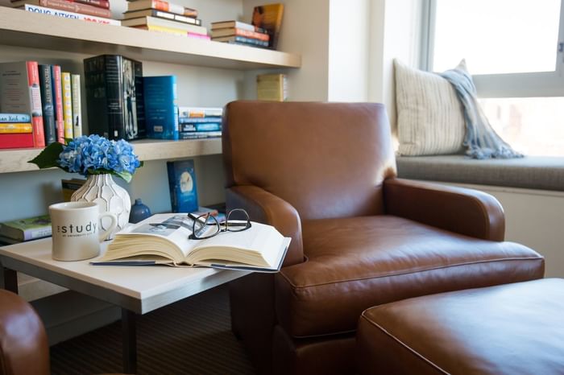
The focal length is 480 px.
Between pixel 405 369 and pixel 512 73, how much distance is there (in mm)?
2266

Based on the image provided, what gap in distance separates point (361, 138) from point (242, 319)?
2.70 ft

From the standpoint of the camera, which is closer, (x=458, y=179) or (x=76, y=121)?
(x=76, y=121)

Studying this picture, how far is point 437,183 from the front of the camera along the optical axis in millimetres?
2352

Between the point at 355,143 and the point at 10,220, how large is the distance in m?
1.26

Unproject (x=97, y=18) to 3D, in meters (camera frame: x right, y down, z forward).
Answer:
(-0.61, -0.56, 1.59)

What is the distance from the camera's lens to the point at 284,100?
2436mm

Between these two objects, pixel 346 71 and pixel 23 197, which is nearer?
pixel 23 197

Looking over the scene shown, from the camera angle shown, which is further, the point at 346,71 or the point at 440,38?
the point at 440,38

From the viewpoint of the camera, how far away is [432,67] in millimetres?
2928

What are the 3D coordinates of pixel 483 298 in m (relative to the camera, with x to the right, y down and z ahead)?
(0.43, 0.24, 1.03)

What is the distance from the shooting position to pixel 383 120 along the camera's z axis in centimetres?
196

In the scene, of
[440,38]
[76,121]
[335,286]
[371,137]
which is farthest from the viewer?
[440,38]

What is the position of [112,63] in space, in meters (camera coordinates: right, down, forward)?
(-0.59, -0.43, 1.67)

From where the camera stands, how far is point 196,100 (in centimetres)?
233

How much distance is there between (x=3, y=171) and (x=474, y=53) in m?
2.50

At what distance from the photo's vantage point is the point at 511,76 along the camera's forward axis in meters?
2.64

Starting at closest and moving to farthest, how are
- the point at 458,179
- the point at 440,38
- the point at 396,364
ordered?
the point at 396,364 → the point at 458,179 → the point at 440,38

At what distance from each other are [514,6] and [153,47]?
2.02 m

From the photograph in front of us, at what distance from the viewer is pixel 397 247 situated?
132 centimetres

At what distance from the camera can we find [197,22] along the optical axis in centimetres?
197

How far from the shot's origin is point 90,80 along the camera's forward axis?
5.71ft
